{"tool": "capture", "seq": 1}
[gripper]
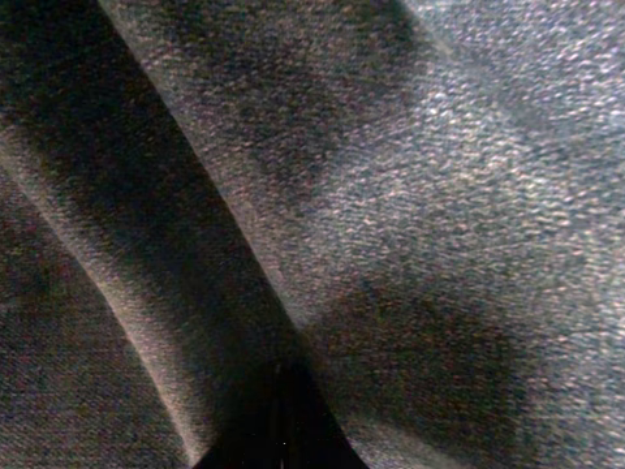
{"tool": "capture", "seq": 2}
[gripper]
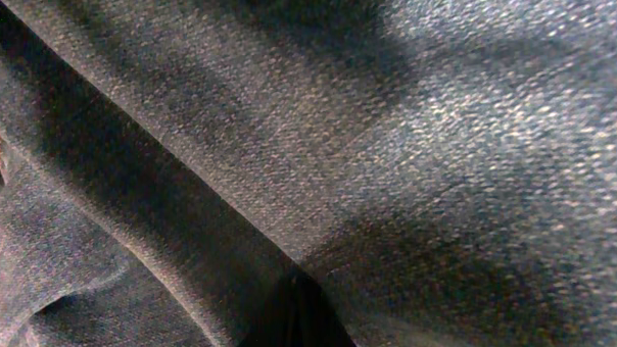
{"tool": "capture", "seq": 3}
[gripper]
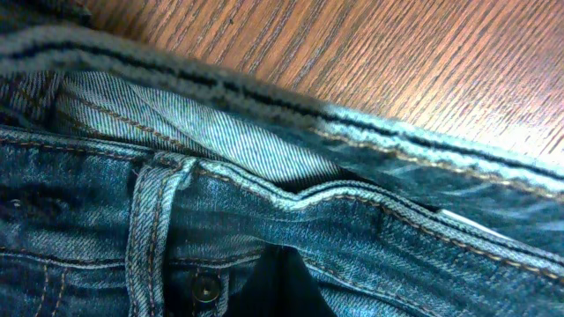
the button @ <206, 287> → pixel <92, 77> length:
81 millimetres
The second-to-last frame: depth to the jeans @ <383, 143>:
74 millimetres
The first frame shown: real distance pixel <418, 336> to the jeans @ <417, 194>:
27 millimetres
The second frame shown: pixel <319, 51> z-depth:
75 millimetres
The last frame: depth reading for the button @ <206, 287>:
102 millimetres
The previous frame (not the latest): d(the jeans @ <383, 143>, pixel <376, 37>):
23 millimetres
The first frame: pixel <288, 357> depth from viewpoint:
94 millimetres
